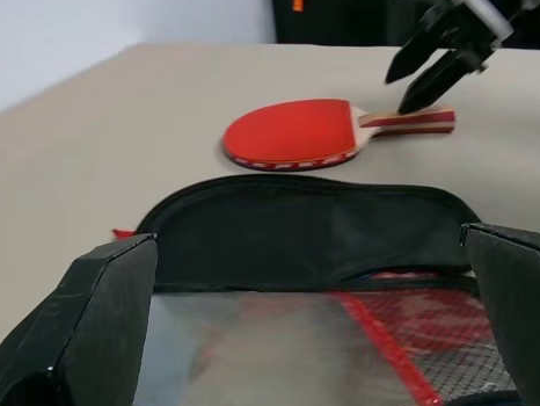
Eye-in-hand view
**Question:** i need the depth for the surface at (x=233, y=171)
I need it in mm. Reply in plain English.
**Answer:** The depth of the surface at (x=233, y=171) is 430 mm.

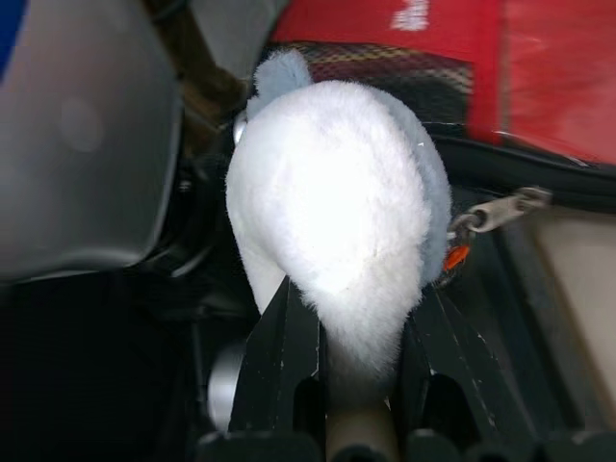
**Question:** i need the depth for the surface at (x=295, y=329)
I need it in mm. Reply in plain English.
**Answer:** The depth of the surface at (x=295, y=329) is 65 mm.

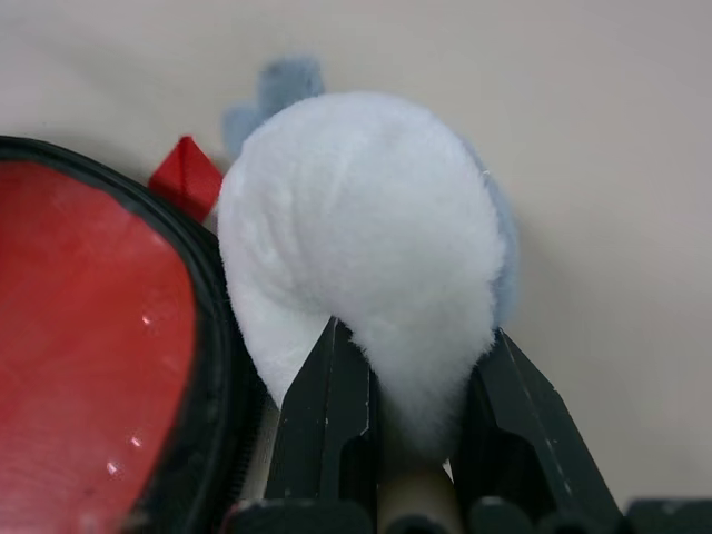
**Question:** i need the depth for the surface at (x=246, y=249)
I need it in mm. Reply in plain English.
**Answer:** The depth of the surface at (x=246, y=249) is 90 mm.

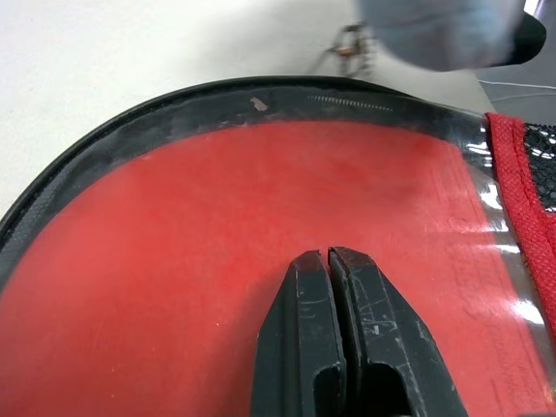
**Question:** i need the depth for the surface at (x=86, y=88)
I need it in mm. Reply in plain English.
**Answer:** The depth of the surface at (x=86, y=88) is 189 mm.

